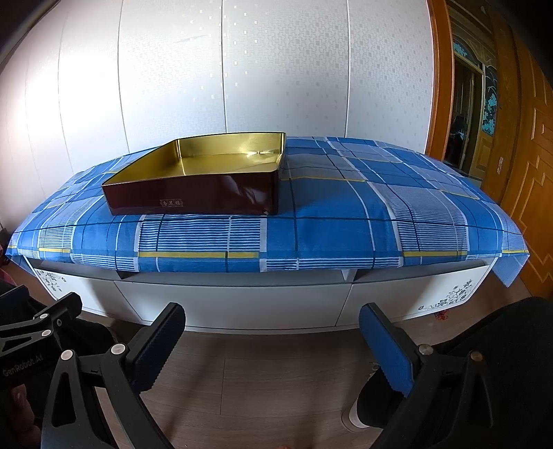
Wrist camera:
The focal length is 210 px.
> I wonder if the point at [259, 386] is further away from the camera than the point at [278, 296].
Yep.
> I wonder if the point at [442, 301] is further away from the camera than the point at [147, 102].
Nope.
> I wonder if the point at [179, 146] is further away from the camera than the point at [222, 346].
Nope.
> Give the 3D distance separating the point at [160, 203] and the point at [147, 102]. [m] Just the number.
0.597
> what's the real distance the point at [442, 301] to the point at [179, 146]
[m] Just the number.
0.841
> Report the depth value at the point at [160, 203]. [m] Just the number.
0.261
